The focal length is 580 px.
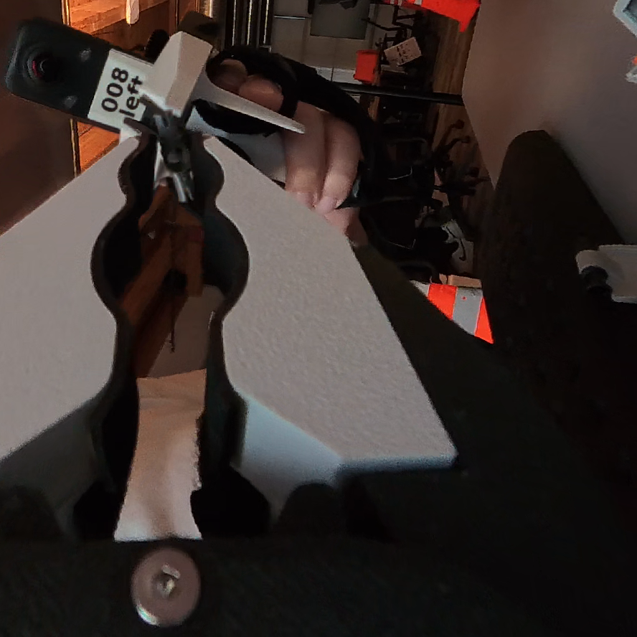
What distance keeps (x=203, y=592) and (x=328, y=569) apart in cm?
1.1

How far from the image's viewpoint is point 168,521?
0.345 m

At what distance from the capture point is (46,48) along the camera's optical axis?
24.6 cm

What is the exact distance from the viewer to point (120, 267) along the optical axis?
0.101m

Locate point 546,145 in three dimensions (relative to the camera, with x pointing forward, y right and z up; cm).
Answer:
(32.7, 11.5, 9.4)

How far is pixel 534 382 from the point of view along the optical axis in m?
0.269

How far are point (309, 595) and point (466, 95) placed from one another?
64.6 cm

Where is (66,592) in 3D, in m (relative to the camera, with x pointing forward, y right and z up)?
(0.053, -0.022, -0.023)

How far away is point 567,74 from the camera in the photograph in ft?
1.098

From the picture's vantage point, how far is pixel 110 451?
77 millimetres

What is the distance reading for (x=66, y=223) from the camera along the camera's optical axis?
92 mm

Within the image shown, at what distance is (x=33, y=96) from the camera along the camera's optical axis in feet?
0.832

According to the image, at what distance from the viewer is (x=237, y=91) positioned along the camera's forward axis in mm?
214

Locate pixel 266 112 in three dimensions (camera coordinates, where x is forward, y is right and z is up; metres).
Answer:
(0.197, -0.018, 0.073)
